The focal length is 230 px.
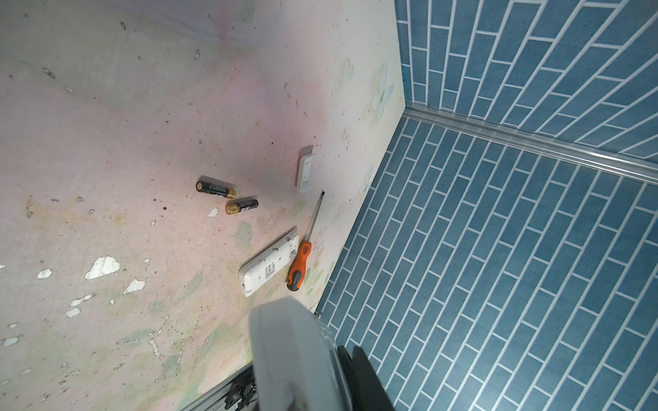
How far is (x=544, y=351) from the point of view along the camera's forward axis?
582 millimetres

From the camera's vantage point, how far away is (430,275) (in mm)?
701

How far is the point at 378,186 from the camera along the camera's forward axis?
0.79 metres

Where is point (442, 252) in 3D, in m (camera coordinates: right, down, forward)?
(0.369, 0.080, 0.691)

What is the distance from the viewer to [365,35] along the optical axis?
1.204ft

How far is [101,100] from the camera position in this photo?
147 millimetres

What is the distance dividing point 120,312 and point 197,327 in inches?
4.53

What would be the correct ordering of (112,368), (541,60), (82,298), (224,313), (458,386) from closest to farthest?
1. (82,298)
2. (112,368)
3. (224,313)
4. (541,60)
5. (458,386)

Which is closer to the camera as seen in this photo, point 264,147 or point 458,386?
point 264,147

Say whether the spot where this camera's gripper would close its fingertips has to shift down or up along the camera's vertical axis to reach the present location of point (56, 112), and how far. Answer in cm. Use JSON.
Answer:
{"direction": "up", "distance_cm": 11.2}

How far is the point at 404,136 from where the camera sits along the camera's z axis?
766 millimetres

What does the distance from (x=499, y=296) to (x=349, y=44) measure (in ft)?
2.25

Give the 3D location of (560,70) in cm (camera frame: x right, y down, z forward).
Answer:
(43.1, -25.8, 41.5)

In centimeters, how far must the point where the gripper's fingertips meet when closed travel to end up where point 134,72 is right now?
20.1

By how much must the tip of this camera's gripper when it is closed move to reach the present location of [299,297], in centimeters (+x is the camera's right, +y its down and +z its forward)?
(-5.3, 12.4, 50.0)

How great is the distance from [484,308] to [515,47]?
57.2 centimetres

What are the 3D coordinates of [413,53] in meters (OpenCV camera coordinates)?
(0.220, -0.374, 0.540)

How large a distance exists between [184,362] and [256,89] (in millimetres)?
340

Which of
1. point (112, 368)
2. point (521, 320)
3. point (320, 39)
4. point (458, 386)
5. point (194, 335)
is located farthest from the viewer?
point (458, 386)

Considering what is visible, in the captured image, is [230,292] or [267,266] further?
[267,266]

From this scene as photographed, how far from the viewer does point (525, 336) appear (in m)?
0.60

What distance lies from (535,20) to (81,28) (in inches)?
21.93

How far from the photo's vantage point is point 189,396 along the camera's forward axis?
36.2 cm

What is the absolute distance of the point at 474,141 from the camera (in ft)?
2.23

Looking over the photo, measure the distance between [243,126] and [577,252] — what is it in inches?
31.77

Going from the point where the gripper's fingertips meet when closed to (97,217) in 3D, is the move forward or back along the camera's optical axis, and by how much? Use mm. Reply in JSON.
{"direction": "forward", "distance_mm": 76}

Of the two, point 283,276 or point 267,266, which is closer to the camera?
point 267,266
